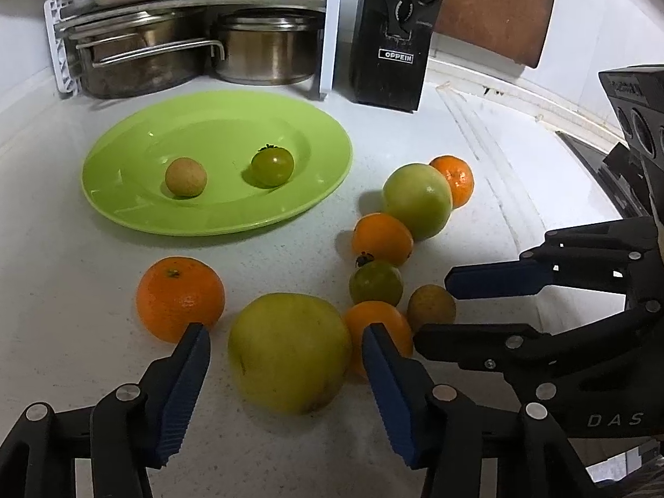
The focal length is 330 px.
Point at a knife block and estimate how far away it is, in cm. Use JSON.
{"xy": [386, 65], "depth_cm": 33.6}
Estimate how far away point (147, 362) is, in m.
0.145
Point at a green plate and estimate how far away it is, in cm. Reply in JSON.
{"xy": [219, 128], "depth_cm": 30.0}
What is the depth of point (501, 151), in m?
0.329
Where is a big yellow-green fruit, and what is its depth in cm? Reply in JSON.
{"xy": [290, 344], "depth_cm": 10.9}
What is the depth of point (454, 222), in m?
0.229
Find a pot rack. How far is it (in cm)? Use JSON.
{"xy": [61, 9], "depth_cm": 29.7}
